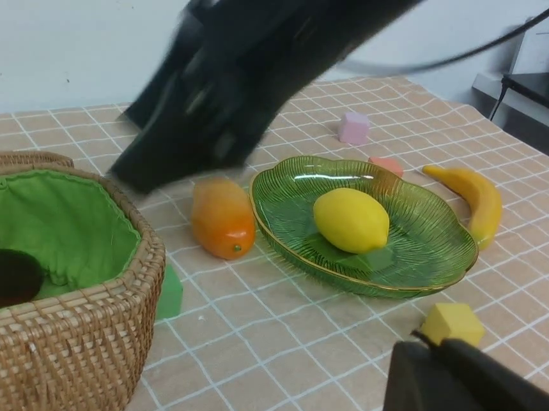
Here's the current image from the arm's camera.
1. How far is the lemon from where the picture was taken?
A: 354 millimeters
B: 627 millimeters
B: 627 millimeters
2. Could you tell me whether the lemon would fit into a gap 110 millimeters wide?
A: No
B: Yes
B: Yes
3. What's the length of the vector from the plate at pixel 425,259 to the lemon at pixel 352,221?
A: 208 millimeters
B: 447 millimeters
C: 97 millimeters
C: 97 millimeters
